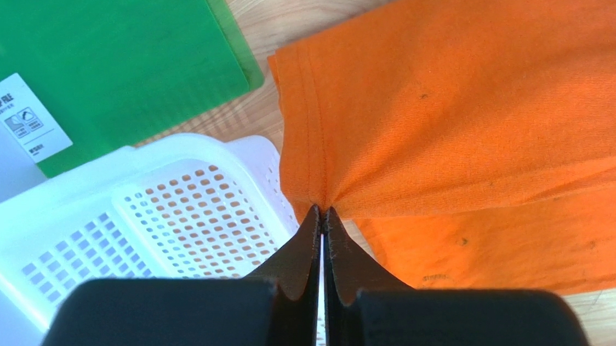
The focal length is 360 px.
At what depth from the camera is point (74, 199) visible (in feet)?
0.744

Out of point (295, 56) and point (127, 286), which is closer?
point (127, 286)

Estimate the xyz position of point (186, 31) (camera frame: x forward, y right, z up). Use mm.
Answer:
(262, -88, 104)

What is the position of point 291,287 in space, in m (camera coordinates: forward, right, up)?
(0.072, -0.003, -0.023)

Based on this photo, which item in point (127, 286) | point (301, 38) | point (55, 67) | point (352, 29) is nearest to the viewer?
point (127, 286)

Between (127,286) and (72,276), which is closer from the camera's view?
(127,286)

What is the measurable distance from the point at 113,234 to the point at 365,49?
0.301 meters

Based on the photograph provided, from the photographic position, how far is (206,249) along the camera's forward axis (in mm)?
359

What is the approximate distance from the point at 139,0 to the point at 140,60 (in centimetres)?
4.3

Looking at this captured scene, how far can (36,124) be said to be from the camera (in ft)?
1.066

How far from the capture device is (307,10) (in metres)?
0.237

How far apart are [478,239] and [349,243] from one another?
228 mm

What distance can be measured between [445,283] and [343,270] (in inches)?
10.68

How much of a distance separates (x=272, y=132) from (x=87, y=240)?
0.206 meters

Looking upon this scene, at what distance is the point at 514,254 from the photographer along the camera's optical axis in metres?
0.287

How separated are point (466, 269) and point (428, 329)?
0.310 metres

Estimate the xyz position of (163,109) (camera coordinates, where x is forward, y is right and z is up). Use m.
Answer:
(0.297, -0.119, 0.053)

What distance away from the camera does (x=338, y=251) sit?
0.096 metres

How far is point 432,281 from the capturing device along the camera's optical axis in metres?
0.317

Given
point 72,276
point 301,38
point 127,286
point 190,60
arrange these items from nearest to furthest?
1. point 127,286
2. point 301,38
3. point 190,60
4. point 72,276

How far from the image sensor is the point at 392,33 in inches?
8.07

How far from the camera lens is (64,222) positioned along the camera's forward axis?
0.319 m

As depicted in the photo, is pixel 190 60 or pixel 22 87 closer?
pixel 190 60
